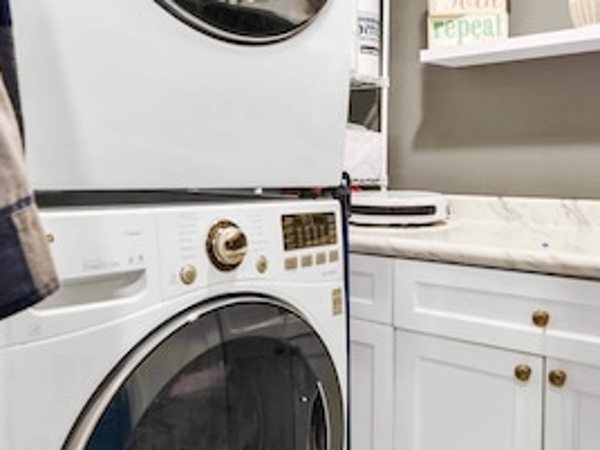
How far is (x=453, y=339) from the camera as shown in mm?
1340

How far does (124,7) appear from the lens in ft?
2.58

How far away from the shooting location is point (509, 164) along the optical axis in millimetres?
1948

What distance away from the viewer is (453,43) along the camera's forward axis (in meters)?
1.86

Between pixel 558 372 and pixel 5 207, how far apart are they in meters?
1.07

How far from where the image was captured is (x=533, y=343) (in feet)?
4.00

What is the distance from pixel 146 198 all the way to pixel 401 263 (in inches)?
25.6

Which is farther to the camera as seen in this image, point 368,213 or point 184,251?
point 368,213

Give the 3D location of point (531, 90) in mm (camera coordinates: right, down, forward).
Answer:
(753, -437, 1876)

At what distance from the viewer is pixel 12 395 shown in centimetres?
74

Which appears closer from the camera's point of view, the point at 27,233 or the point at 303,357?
the point at 27,233

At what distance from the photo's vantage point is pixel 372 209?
173 cm

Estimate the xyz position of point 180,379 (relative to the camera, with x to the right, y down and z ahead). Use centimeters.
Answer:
(-16, 21, 90)

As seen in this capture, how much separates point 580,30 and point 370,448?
1.22m

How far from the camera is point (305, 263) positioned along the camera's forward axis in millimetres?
1044

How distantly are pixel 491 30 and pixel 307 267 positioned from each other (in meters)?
1.20

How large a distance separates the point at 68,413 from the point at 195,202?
35cm

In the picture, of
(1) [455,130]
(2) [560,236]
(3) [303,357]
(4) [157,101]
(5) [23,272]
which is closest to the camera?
(5) [23,272]

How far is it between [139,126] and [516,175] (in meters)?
1.44

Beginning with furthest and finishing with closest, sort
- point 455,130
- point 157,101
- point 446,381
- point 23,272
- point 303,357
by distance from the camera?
point 455,130
point 446,381
point 303,357
point 157,101
point 23,272

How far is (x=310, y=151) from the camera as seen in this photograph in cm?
107

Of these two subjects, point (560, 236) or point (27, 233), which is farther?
point (560, 236)

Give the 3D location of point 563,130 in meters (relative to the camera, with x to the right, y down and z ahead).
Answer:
(0.83, -0.30, 1.82)
